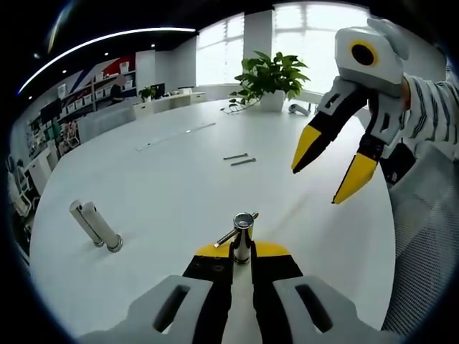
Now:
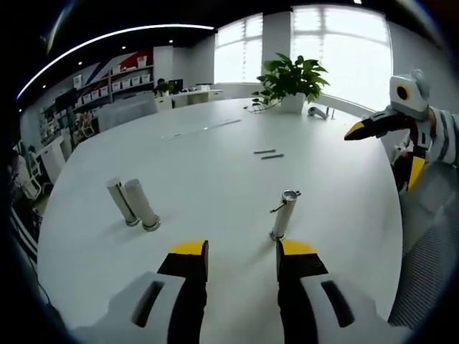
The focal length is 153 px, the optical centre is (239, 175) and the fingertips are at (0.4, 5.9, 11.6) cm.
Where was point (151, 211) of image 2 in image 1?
[112, 233]
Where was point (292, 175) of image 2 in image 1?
[265, 181]
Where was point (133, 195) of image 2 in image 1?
[92, 218]
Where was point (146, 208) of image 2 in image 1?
[106, 230]
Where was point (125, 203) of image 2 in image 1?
[88, 226]
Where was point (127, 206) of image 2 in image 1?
[90, 228]
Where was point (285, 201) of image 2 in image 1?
[238, 228]
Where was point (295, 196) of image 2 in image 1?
[252, 219]
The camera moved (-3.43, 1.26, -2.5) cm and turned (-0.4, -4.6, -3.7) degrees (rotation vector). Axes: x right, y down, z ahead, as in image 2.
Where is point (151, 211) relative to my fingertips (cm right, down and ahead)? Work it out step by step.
In image 1: (112, 233)
Lens distortion: too large to triangulate
Estimated depth ≈ 15.5 cm
Right of the camera ≈ -10.4 cm
Down from the camera ≈ 4.3 cm
From the fingertips = (right, down, depth) − fingertips = (-10.4, 4.3, 15.5) − (0.4, 5.9, 11.6) = (-10.8, -1.6, 3.9) cm
If I closed now, would that point be between the fingertips? no
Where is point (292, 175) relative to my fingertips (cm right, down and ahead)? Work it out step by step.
In image 1: (265, 181)
Lens distortion: too large to triangulate
Estimated depth ≈ 26.0 cm
Right of the camera ≈ 9.3 cm
Down from the camera ≈ 0.1 cm
From the fingertips = (right, down, depth) − fingertips = (9.3, 0.1, 26.0) − (0.4, 5.9, 11.6) = (8.9, -5.8, 14.4) cm
If I closed now, would that point be between the fingertips? no
